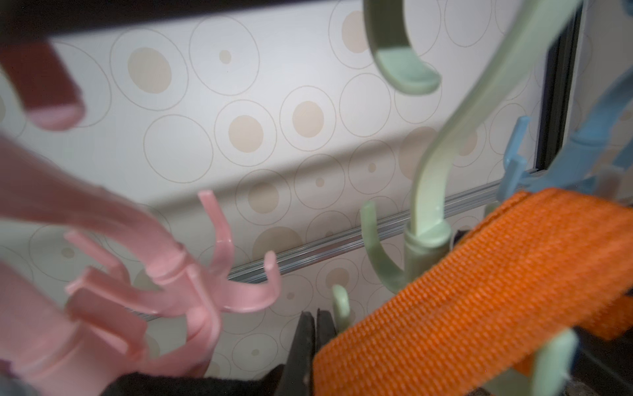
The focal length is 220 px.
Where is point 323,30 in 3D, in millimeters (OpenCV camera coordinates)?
(16, -258, 365)

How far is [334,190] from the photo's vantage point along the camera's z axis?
449 mm

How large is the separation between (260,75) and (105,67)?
216 mm

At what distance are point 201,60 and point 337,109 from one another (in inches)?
9.04

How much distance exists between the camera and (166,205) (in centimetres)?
38.3

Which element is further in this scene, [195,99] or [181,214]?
[181,214]

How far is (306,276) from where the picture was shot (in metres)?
0.491

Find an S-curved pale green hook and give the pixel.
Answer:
(428,171)

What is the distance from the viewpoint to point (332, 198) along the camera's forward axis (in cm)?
45.3

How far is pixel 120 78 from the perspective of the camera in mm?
322

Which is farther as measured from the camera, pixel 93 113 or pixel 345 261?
pixel 345 261

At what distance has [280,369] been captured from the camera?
0.221 ft

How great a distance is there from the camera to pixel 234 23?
335 mm

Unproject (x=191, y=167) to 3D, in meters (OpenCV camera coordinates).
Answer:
(-0.208, -0.049, 0.376)

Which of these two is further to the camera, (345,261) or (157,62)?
(345,261)

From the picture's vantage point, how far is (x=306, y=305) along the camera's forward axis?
0.513 metres

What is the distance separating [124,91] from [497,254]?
45.4cm

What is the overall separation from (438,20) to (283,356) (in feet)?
2.441
